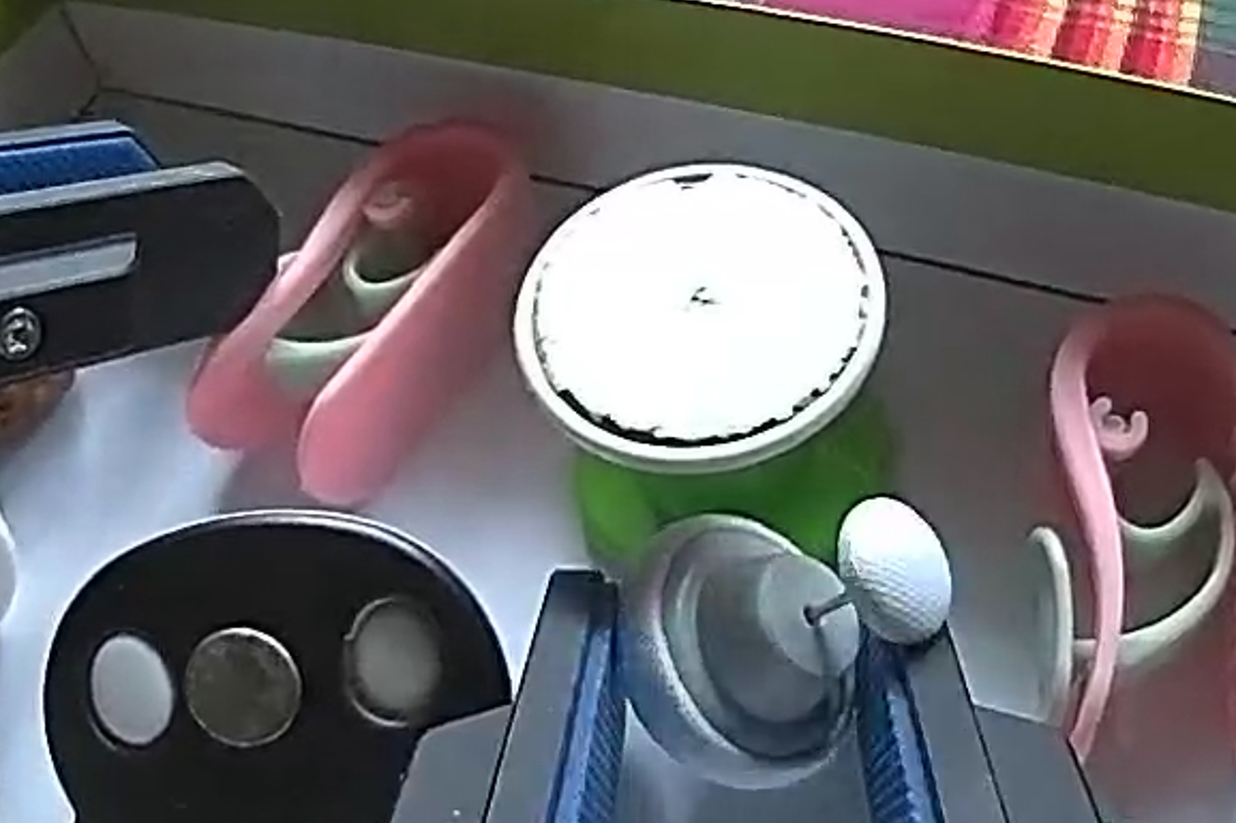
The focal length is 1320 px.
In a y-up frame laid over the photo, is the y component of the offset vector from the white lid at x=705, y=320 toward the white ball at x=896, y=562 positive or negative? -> negative
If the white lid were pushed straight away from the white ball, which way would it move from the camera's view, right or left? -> left
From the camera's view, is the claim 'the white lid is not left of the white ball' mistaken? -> yes
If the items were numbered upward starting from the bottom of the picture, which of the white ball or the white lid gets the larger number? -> the white lid
